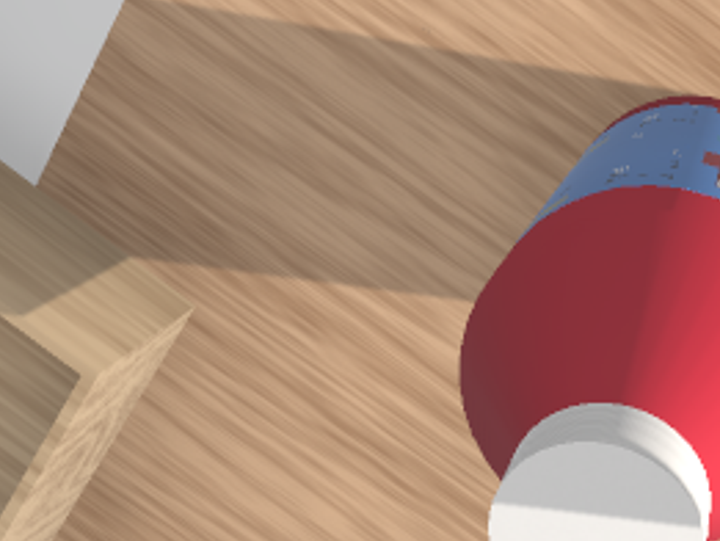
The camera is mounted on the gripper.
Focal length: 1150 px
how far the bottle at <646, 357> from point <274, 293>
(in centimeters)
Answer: 20.4 cm
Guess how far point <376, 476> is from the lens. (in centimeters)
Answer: 37.1 cm
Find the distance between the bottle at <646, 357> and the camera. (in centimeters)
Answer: 17.2 cm
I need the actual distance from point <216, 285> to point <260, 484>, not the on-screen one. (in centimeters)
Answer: 7.0 cm
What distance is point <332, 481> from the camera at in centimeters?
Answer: 37.8 cm
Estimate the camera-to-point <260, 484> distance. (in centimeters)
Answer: 38.7 cm
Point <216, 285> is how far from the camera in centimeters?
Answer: 37.0 cm
